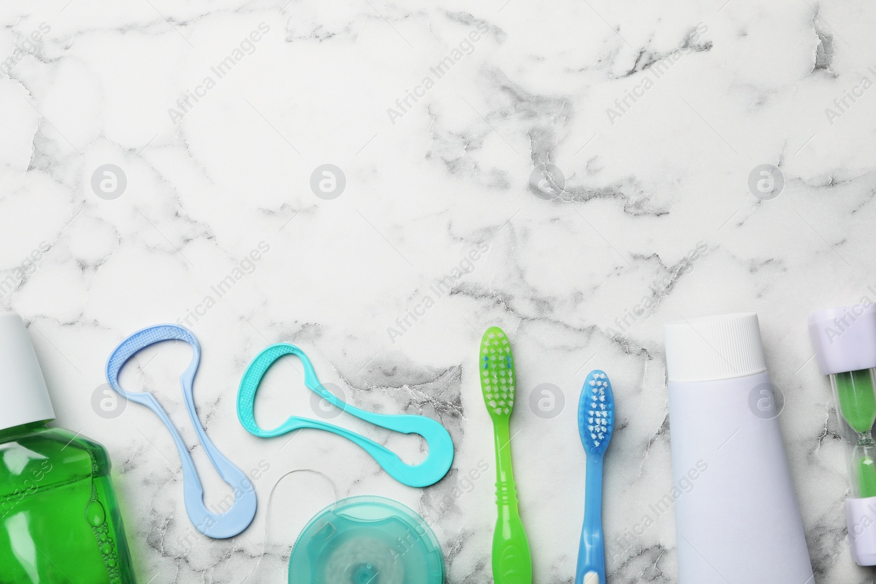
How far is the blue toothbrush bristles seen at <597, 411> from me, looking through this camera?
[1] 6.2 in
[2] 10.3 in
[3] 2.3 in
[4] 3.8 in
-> [2] 10.3 in
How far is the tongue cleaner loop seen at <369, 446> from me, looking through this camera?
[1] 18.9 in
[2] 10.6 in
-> [2] 10.6 in
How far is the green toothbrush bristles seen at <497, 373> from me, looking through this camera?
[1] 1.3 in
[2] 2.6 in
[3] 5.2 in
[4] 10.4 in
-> [4] 10.4 in
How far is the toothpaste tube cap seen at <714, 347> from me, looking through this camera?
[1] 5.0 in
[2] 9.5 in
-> [2] 9.5 in
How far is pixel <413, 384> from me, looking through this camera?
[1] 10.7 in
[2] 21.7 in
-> [1] 10.7 in
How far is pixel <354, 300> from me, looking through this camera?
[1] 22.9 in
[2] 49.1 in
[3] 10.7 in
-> [3] 10.7 in
